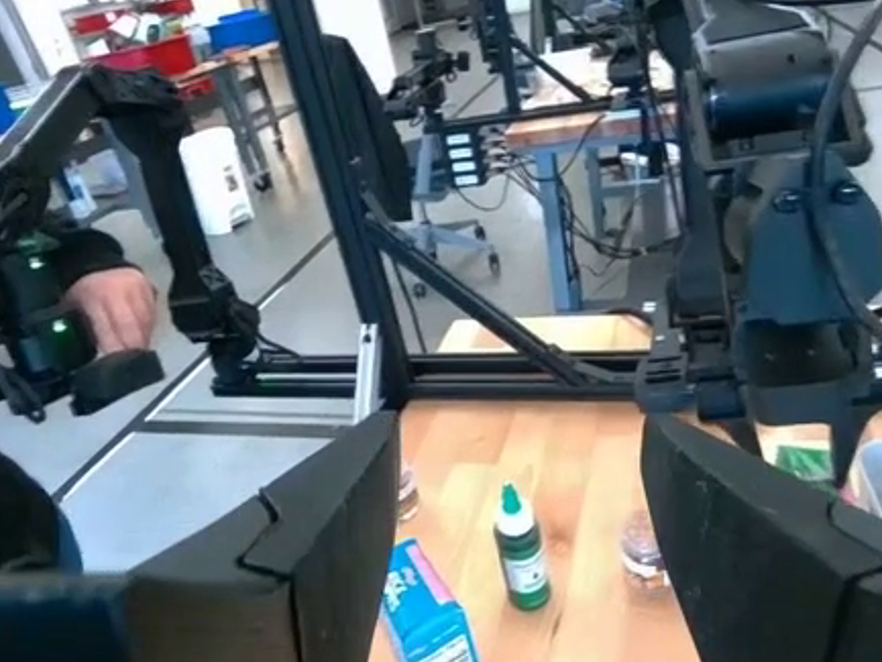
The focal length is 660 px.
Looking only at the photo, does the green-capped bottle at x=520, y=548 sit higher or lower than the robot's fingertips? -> lower
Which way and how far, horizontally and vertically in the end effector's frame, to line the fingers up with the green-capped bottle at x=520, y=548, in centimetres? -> 2.9 cm right, 26.9 cm down
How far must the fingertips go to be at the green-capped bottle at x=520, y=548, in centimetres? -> 40.9 cm
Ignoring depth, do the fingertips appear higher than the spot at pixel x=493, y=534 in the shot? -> yes
